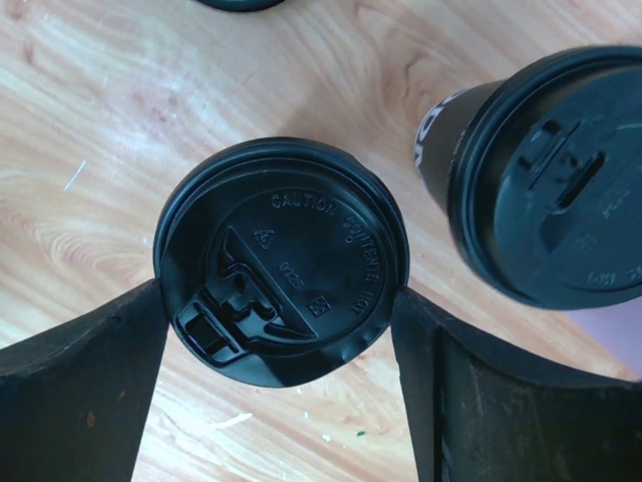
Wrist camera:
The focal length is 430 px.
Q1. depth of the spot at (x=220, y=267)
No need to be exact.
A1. 14 centimetres

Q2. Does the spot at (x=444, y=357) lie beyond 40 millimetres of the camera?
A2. Yes

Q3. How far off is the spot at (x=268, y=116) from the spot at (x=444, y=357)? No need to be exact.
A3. 18 centimetres

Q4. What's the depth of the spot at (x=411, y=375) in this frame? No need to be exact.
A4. 12 centimetres

